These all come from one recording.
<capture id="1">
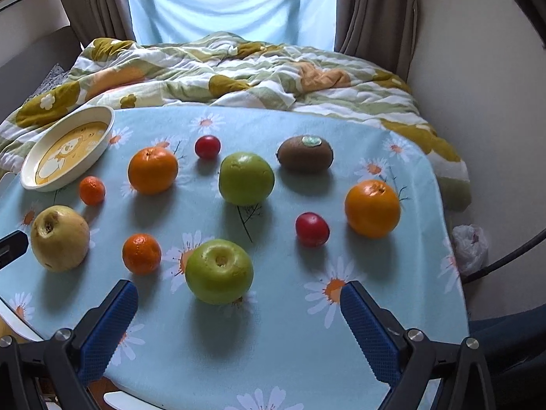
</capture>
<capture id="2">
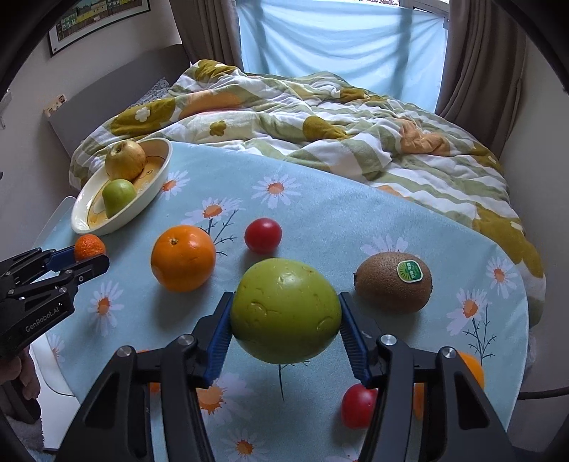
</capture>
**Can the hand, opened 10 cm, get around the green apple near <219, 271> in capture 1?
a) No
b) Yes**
b

